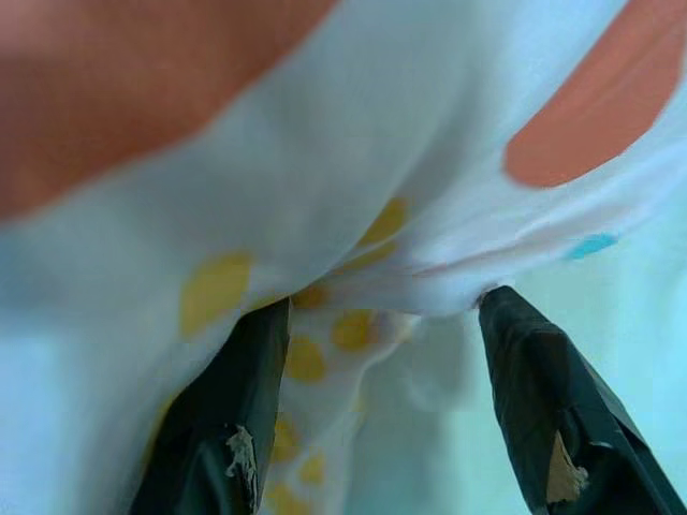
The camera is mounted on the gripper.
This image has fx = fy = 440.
From the camera, how far is the surface at (256, 317)? [mm] Format: JSON
Answer: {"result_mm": 84}
I want to know how far the surface at (286, 289) is from the camera. [mm] Format: JSON
Answer: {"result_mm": 81}
distance camera the surface at (568, 147)
[mm] Format: JSON
Answer: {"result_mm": 83}
What is the depth value of the surface at (636, 87)? [mm] Format: JSON
Answer: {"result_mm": 77}
Please report the distance between the lens and the surface at (500, 157). [mm] Format: JSON
Answer: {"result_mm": 78}
How far does the camera sit from the surface at (352, 224)? [mm] Format: JSON
Answer: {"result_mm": 74}
How far away does the surface at (609, 112) sit from the point where this was shot? [mm] Format: JSON
Answer: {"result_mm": 80}
